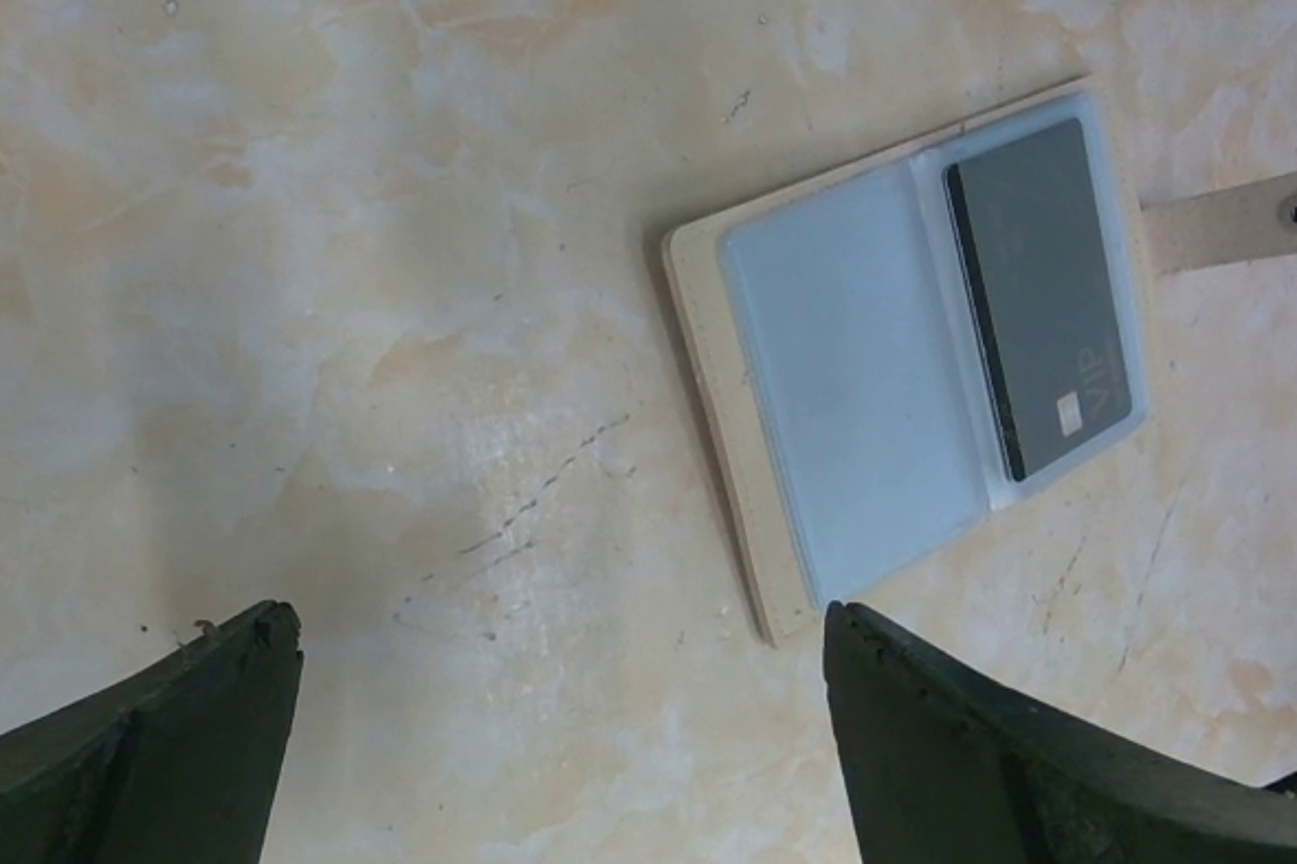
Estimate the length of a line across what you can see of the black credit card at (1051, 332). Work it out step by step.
Actual size ≈ 8.5 cm
Opposite edges: (1011, 143), (1076, 448)
Apparent size = √((1076 - 1011)² + (448 - 143)²) = 312 px
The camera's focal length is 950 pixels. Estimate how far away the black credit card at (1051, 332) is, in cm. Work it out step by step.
Distance = focal length · actual size / apparent size = 950 · 8.5 / 312 = 25.9 cm
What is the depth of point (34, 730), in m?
0.09
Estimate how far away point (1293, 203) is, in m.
0.25
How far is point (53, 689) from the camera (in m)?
0.17
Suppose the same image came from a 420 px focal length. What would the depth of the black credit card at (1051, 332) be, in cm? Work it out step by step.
Distance = focal length · actual size / apparent size = 420 · 8.5 / 312 = 11.4 cm
